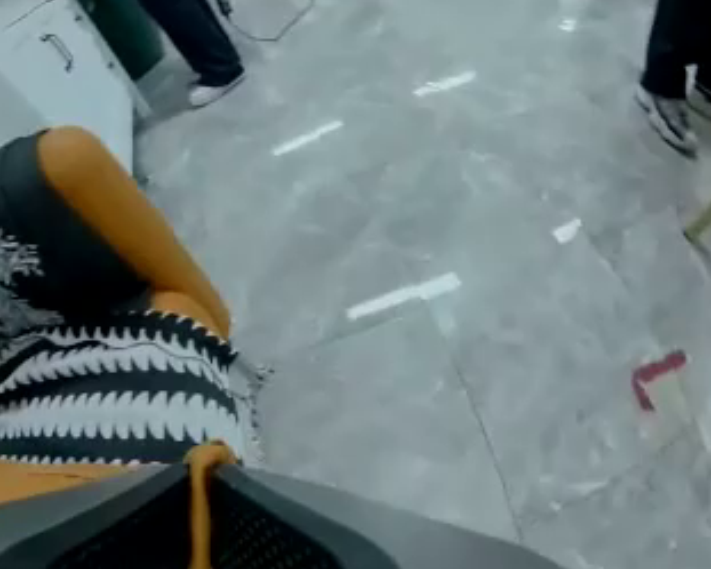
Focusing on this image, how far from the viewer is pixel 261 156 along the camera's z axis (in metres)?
1.064

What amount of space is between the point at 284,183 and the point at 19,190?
2.704 feet

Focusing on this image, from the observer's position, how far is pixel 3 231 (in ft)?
0.608

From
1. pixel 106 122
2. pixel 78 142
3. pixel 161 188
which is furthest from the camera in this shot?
pixel 161 188

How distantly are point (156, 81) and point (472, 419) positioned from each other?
211.7 cm

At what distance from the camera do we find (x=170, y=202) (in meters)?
1.012

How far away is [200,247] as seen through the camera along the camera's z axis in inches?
35.08

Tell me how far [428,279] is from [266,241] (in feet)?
1.317

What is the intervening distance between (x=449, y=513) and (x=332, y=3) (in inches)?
88.81

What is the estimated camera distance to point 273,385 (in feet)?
2.223

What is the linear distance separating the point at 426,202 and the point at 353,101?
1.679 feet

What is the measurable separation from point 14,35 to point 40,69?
0.098 m

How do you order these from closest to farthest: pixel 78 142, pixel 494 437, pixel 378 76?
pixel 78 142 < pixel 494 437 < pixel 378 76

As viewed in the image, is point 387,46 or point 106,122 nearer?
point 106,122

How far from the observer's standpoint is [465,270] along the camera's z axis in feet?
2.570

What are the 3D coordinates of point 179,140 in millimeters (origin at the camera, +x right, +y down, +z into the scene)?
(-649, -594, 1206)

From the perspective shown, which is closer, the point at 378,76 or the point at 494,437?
the point at 494,437

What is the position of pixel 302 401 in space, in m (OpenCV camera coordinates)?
(-0.093, 0.227, 0.660)

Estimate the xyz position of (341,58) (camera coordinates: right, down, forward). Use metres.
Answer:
(0.004, -0.908, 1.336)

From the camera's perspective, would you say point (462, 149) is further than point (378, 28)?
No

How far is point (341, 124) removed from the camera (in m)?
1.091

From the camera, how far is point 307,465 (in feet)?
1.957

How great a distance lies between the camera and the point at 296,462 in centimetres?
59.9
